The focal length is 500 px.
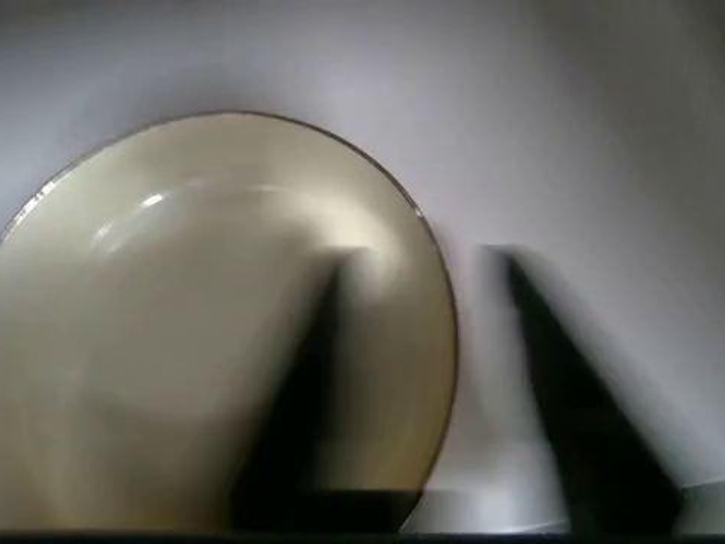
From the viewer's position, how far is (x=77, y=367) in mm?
160

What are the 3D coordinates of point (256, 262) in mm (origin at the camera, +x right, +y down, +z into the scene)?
(-35, -3, 165)

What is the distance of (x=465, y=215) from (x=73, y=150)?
0.161 m

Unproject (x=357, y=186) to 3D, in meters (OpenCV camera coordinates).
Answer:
(-0.002, -0.027, 0.154)

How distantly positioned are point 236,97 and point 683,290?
0.593 ft

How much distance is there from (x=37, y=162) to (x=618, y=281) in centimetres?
22.7

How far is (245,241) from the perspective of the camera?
0.166 m

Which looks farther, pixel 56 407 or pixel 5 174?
pixel 5 174

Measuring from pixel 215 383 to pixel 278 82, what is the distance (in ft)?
0.403

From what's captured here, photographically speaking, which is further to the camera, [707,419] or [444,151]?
[444,151]

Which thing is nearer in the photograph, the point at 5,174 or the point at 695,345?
the point at 695,345

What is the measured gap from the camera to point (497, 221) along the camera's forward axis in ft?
0.564

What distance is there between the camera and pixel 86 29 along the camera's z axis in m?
0.227

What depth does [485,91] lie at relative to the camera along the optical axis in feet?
0.617

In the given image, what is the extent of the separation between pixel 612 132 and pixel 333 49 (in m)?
0.115

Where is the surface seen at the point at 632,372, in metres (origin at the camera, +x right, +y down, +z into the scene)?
(0.084, 0.031, 0.150)

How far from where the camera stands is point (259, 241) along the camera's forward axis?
0.166 metres

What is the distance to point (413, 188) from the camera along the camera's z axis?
7.16 inches

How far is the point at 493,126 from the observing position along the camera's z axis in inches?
7.21

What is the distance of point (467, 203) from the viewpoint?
0.176 meters

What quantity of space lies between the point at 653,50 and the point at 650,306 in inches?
3.84
